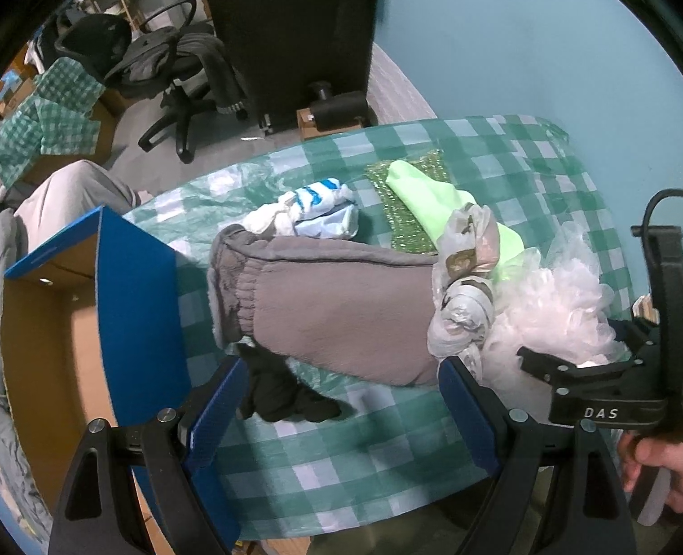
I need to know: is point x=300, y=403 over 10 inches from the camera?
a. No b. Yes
a
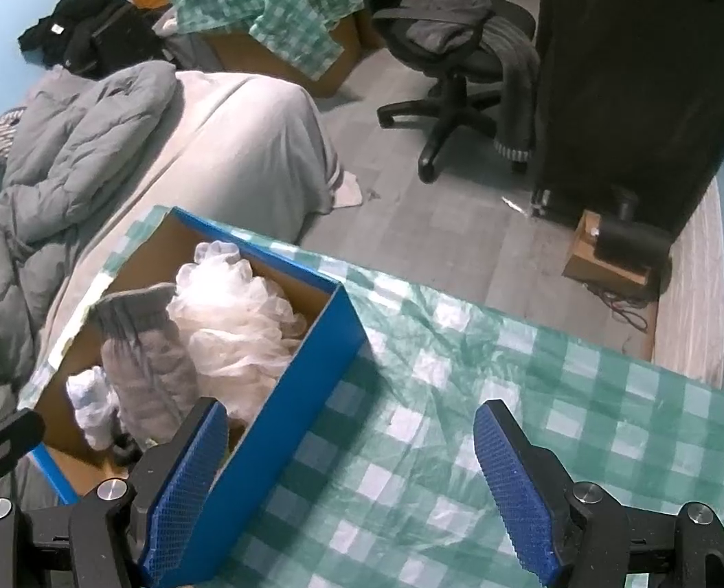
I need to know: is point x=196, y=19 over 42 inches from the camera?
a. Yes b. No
a
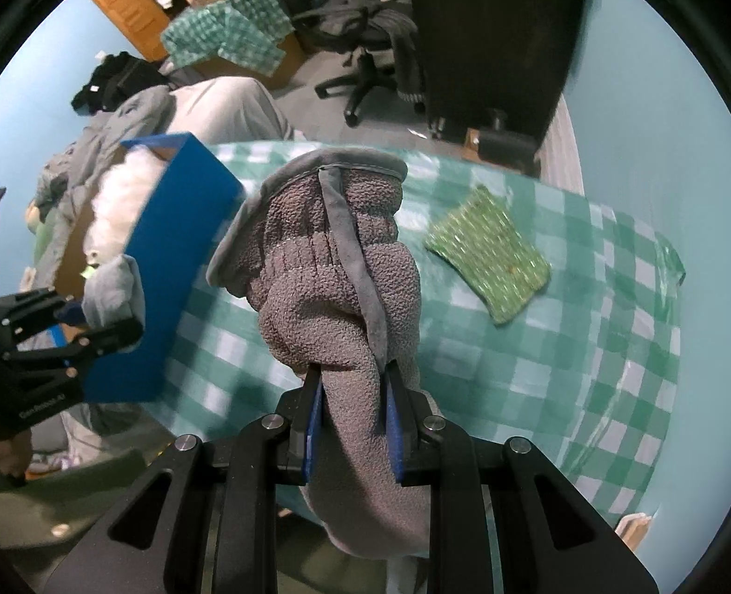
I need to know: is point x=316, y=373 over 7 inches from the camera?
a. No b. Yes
a
